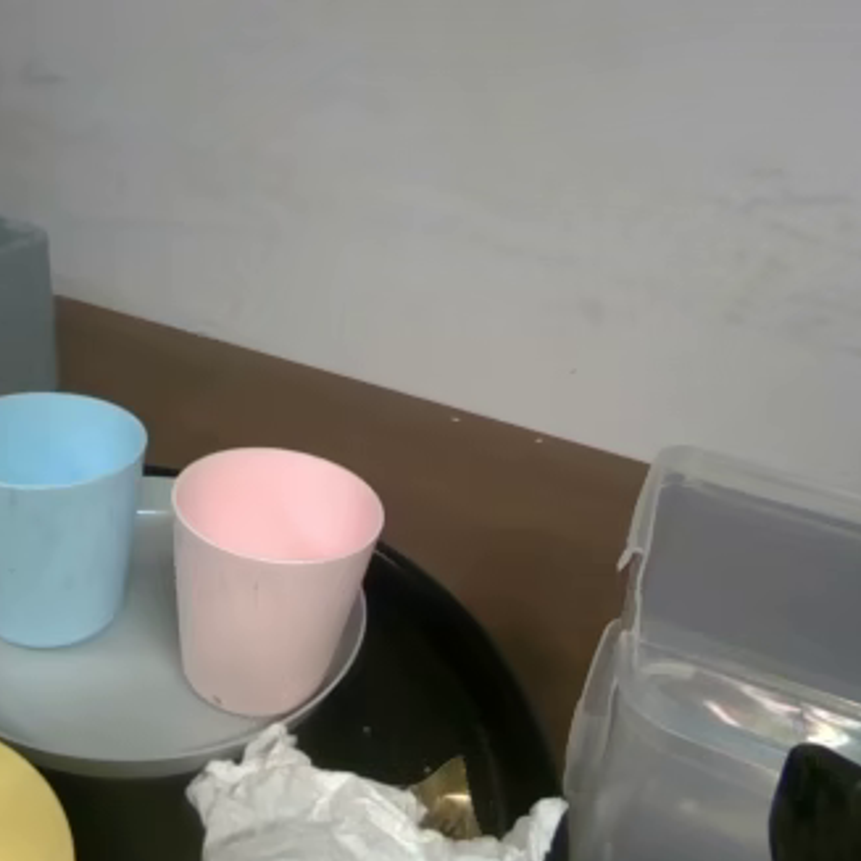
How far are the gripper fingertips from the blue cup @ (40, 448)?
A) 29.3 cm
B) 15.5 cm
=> A
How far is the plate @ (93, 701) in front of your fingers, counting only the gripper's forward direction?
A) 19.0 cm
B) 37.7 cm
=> A
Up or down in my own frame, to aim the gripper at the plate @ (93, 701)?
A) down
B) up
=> A
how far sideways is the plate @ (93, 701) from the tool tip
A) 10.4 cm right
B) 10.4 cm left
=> B
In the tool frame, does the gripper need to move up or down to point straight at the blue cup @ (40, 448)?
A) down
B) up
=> A
